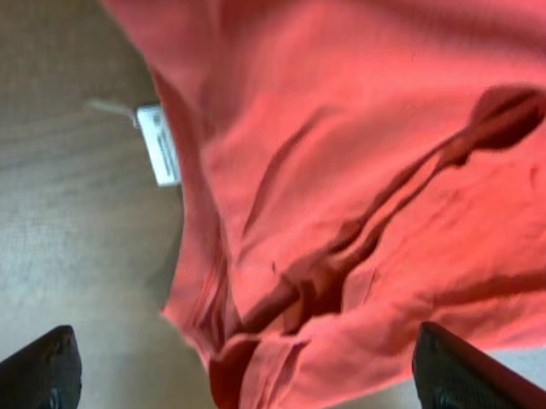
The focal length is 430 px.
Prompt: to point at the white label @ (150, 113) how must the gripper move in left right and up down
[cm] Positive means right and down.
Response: (-3.6, -3.1)

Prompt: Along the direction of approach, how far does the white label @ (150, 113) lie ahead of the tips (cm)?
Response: 8.1

